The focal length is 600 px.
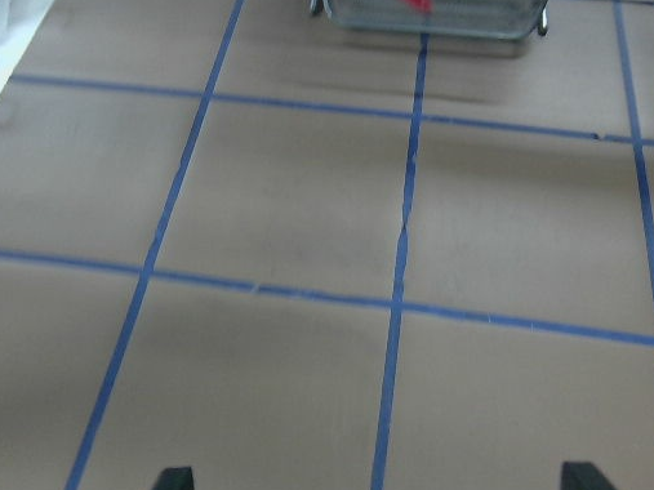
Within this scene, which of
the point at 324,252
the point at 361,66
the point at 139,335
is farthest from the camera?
the point at 361,66

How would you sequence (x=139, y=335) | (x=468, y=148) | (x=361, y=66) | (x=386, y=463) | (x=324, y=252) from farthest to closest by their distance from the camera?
(x=361, y=66) → (x=468, y=148) → (x=324, y=252) → (x=139, y=335) → (x=386, y=463)

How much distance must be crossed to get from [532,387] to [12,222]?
519 millimetres

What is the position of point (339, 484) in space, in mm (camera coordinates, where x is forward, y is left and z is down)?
(469, -10, 190)

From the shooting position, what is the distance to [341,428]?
0.492 m

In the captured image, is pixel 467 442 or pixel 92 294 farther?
pixel 92 294

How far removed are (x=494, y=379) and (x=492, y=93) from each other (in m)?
0.339

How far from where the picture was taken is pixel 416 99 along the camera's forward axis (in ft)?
2.235

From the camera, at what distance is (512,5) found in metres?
0.746

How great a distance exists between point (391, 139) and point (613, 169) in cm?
23.4

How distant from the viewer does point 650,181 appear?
2.045 feet

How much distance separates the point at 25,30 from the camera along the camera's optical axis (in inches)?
31.29

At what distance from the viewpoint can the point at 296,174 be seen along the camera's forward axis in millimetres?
628

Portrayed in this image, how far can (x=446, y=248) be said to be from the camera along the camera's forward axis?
581 millimetres

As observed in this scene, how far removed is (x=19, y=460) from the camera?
18.81 inches

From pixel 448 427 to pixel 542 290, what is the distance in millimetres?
162

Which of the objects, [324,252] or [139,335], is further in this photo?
[324,252]

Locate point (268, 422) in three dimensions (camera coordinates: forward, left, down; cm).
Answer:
(49.4, 4.8, 14.8)

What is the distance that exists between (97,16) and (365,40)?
0.337m

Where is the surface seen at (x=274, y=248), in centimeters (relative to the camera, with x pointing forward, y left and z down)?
(58.1, 5.1, 0.3)

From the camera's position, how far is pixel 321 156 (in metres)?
0.640

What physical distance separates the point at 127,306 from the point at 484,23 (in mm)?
526

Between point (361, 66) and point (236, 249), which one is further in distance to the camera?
point (361, 66)
